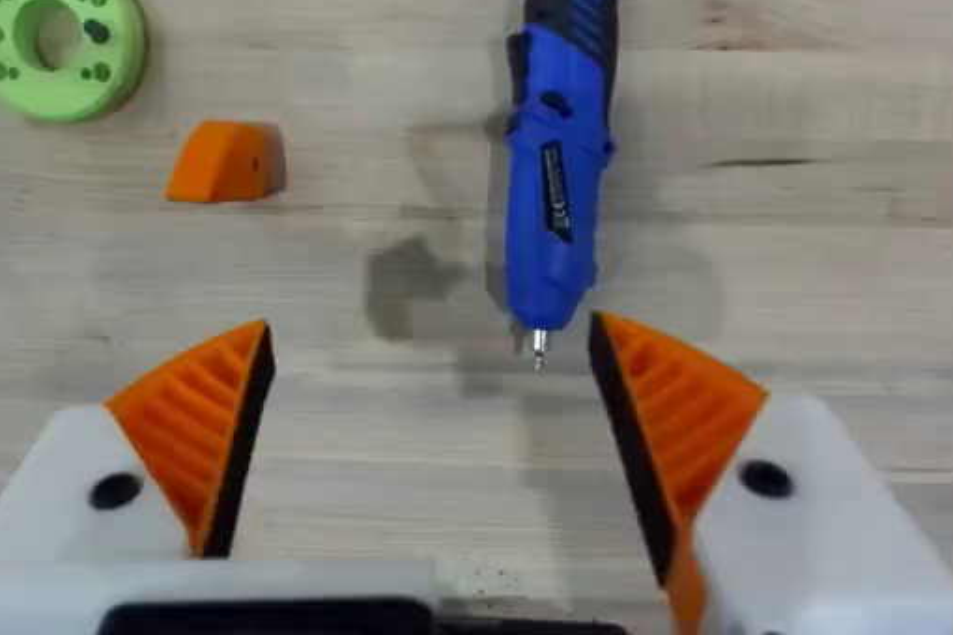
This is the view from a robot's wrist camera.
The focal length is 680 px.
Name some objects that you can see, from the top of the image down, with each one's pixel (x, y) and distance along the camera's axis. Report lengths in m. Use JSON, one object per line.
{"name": "black plastic part", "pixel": [518, 45], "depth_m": 0.341}
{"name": "orange plastic piece", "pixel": [223, 161], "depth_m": 0.311}

